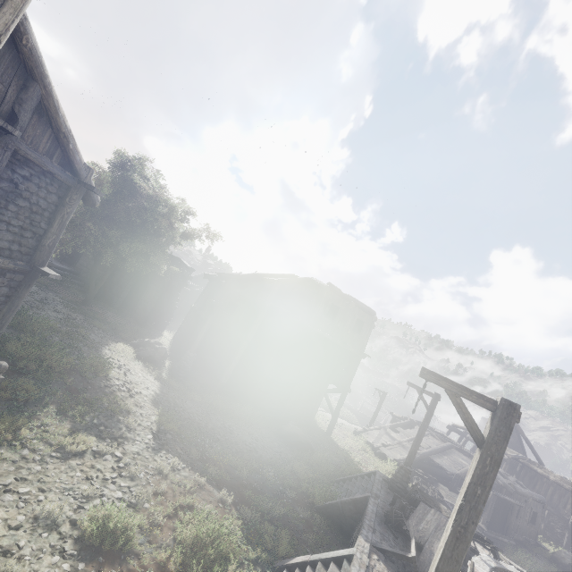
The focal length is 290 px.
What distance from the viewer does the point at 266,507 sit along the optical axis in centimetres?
970

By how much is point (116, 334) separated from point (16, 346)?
25.4 feet

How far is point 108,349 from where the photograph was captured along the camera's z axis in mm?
14836

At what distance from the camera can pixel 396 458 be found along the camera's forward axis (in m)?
22.1

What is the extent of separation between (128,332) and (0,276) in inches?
489

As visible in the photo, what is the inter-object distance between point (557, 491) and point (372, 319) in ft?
86.0

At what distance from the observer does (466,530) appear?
4387mm

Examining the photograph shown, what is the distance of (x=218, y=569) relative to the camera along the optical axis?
6.22 metres

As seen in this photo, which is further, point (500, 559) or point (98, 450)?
point (500, 559)

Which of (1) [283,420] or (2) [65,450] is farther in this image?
(1) [283,420]

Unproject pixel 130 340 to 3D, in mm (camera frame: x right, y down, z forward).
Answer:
(-9909, 3492, 18172)

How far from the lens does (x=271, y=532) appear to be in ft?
28.2

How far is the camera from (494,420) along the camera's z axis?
4.69 meters

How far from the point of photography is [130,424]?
34.0ft

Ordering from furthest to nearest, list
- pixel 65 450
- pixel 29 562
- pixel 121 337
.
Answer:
1. pixel 121 337
2. pixel 65 450
3. pixel 29 562

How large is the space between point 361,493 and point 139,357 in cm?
1316

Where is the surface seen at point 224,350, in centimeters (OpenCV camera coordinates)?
(-490, 518, 2288)

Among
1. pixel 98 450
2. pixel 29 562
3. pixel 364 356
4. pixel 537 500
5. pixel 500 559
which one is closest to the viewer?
pixel 29 562

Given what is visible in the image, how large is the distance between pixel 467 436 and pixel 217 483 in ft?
114

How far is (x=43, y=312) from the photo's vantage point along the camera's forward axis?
48.4 ft

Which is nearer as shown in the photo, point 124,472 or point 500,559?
point 124,472

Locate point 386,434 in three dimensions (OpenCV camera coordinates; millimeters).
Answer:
(9152, 13544, 26031)

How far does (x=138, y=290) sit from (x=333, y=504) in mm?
26091
